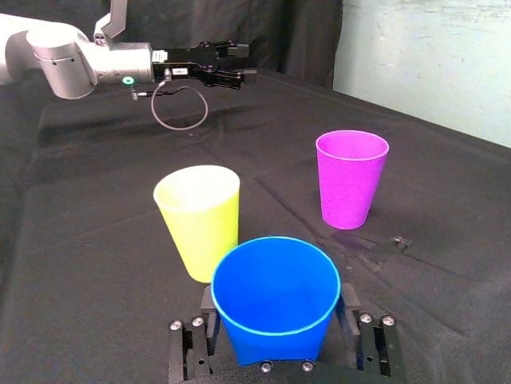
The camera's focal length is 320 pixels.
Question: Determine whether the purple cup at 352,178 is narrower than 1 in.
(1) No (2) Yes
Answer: (1) No

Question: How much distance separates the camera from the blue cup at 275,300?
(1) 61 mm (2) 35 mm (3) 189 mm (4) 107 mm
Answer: (3) 189 mm

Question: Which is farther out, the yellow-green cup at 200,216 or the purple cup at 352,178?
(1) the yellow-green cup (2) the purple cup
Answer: (2) the purple cup

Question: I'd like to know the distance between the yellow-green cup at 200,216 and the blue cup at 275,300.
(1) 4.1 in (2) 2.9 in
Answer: (2) 2.9 in

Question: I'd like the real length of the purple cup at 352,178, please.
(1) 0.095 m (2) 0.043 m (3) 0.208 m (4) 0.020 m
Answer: (1) 0.095 m

